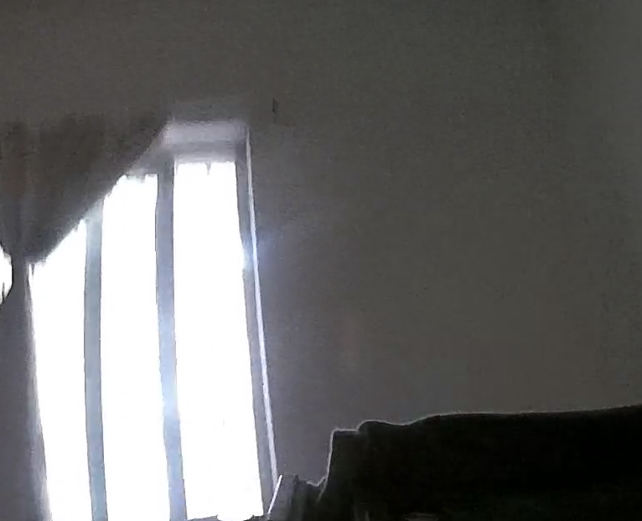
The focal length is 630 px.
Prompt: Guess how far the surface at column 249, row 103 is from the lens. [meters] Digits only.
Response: 1.66

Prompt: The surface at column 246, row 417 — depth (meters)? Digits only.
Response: 1.46

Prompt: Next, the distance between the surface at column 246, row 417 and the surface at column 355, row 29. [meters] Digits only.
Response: 1.16

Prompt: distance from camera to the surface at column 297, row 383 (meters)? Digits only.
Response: 1.37

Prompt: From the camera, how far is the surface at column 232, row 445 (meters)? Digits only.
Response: 1.43

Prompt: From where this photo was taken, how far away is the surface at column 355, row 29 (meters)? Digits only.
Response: 1.81

